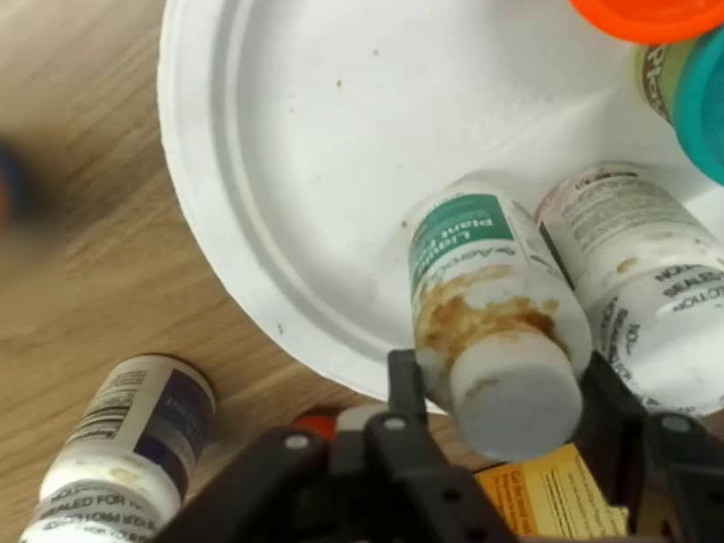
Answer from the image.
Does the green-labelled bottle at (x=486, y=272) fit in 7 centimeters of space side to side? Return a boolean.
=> True
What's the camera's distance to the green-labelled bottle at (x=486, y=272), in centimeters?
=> About 15.8 centimeters.
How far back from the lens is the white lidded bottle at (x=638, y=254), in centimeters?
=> About 16.6 centimeters.
